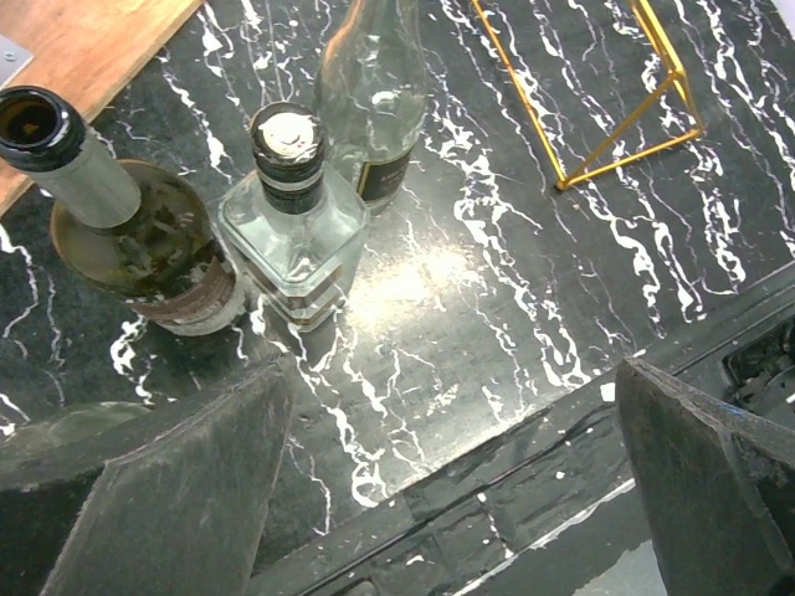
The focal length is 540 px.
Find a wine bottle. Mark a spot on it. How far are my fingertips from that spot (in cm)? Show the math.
Where the fingertips would meet: pixel (453, 367), depth ≈ 14.9 cm
Wine bottle: pixel (133, 239), depth ≈ 25.8 cm
Ahead = object depth - fingertip depth = 25.8 - 14.9 = 10.9 cm
Right of the fingertips ≈ -15.7 cm
Down from the fingertips ≈ -4.9 cm
Distance = √(ahead² + right² + down²) = √(10.9² + (-15.7)² + (-4.9)²) = 19.7 cm
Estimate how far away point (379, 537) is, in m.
0.453
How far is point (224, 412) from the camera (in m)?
0.103
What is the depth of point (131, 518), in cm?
7.4
